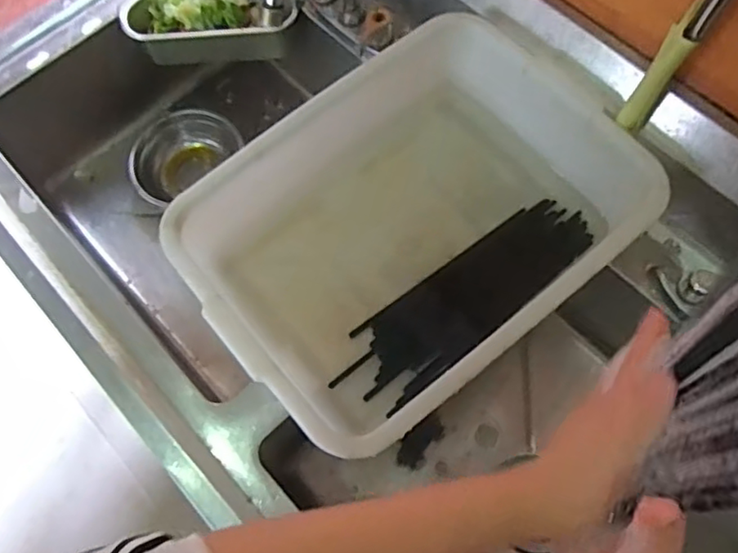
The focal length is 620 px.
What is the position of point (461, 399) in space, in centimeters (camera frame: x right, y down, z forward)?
(11.6, 15.6, 78.5)

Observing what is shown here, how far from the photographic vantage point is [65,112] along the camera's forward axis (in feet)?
2.68

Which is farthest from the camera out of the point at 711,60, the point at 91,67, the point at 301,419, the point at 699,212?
the point at 91,67

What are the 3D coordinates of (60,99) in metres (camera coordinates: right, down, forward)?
(-0.404, -0.232, 0.798)

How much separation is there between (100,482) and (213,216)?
0.96 m

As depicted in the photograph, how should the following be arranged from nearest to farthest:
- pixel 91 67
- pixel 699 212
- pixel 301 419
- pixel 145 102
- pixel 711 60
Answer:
pixel 301 419 < pixel 711 60 < pixel 699 212 < pixel 91 67 < pixel 145 102

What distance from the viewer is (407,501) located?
354 mm

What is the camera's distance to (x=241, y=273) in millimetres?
658

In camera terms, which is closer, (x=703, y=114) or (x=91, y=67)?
(x=703, y=114)

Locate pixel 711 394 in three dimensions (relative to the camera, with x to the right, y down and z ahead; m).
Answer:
(0.168, 0.058, 0.311)

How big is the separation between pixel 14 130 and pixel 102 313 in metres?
0.31

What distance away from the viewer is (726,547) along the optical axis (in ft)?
2.33

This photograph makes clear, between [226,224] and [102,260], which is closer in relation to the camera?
[226,224]

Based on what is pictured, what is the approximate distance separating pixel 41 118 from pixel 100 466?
2.664 feet

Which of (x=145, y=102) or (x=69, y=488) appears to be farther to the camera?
(x=69, y=488)

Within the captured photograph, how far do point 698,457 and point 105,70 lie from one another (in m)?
0.81

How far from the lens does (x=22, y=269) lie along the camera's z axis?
660mm

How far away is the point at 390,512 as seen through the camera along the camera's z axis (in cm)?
35.1

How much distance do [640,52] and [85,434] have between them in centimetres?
124.9

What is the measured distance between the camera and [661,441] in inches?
13.02

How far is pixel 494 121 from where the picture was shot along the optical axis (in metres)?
0.69

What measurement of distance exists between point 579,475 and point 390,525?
10.8 cm

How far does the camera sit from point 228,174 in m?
0.59
